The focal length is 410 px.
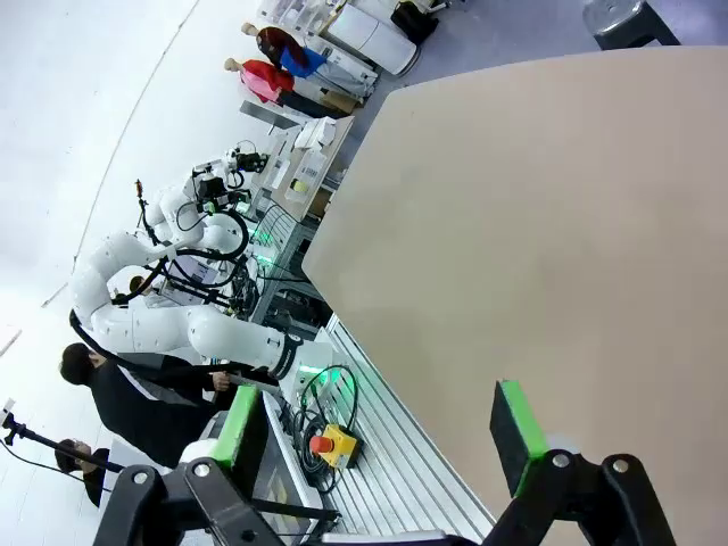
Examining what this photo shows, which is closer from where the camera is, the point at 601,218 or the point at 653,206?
the point at 653,206

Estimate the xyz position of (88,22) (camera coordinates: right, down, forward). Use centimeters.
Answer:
(-313.1, -291.6, 321.4)

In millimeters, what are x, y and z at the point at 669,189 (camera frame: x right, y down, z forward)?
(312, -93, 334)

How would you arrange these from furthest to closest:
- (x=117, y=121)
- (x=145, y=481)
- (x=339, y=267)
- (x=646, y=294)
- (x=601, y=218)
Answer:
(x=117, y=121)
(x=339, y=267)
(x=601, y=218)
(x=646, y=294)
(x=145, y=481)

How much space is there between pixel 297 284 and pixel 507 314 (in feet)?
5.948

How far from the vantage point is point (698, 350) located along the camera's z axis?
263mm

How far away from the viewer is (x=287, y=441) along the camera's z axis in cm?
106.4

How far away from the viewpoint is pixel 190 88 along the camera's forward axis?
14.090 ft

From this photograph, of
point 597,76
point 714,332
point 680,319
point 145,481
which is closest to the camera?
point 145,481

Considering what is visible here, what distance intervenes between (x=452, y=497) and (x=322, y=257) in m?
0.691

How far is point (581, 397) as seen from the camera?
351 millimetres

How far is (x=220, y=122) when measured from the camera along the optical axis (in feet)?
15.302

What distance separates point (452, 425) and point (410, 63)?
4.116 meters

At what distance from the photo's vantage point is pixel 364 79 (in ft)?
14.617

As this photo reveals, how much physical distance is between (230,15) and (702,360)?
5.413 metres

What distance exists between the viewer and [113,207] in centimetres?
440.1

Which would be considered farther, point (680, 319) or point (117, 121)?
point (117, 121)

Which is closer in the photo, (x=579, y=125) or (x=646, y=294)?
(x=646, y=294)

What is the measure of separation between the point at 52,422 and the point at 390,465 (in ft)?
8.931

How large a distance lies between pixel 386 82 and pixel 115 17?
330.9cm

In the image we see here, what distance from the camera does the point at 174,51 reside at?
3987mm

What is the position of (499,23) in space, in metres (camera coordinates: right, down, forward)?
(1.019, -1.940, 2.575)

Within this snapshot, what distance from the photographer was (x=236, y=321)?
0.974 meters
